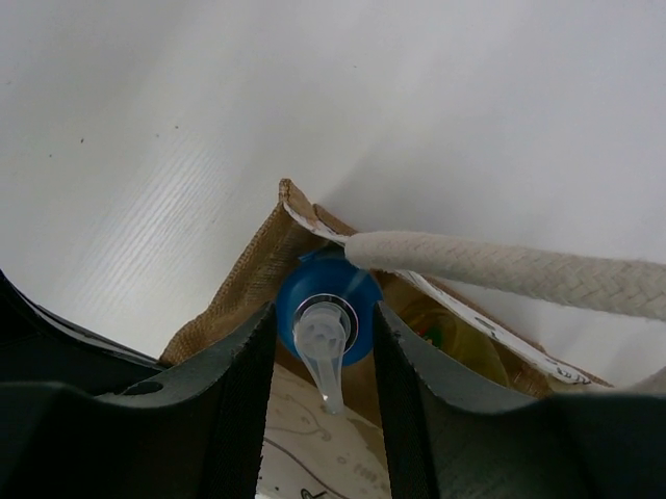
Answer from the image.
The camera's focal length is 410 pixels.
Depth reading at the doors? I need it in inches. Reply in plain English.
I don't see any doors in this image.
